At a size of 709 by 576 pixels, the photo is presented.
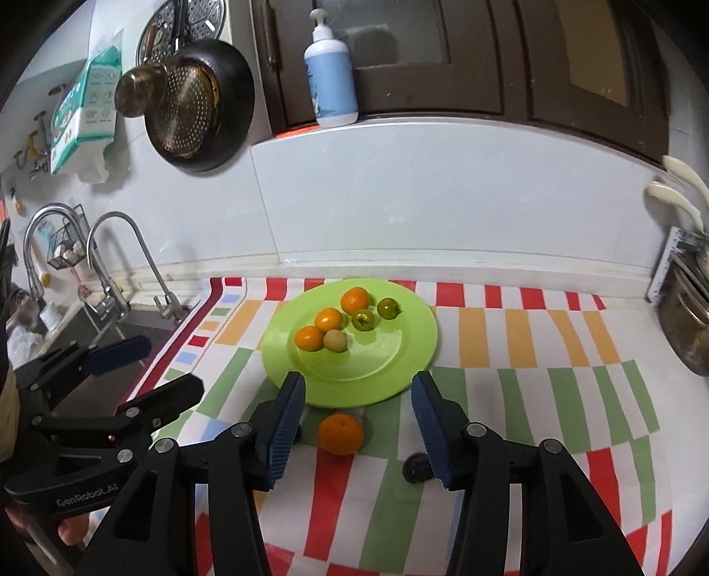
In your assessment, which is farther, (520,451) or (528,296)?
(528,296)

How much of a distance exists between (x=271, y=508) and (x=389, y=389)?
0.549ft

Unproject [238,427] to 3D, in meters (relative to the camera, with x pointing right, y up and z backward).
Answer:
(-0.038, -0.039, -0.074)

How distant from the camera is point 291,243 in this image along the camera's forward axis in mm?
427

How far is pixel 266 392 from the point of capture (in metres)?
0.295

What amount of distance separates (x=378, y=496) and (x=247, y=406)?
6.92 inches

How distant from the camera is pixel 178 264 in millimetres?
501

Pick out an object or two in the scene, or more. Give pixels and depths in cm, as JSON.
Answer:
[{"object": "tap", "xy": [150, 261], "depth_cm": 38.2}, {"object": "green plate", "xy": [399, 363], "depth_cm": 29.5}, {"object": "soap bottle", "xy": [333, 75], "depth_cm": 25.7}, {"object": "pale round fruit", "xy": [336, 341], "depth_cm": 31.9}]

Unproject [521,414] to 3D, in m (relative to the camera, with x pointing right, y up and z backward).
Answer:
(0.169, -0.114, -0.231)

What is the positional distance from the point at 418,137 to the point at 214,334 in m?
0.413

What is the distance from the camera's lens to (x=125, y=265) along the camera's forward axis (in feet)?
1.797

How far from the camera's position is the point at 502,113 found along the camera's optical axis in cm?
28.6

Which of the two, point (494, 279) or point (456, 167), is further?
point (494, 279)

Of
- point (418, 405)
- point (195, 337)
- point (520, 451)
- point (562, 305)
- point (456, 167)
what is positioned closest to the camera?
point (520, 451)

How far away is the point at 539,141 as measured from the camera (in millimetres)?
248

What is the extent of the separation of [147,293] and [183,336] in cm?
29.7

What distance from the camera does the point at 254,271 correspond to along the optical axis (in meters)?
0.456

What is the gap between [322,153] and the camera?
0.325m
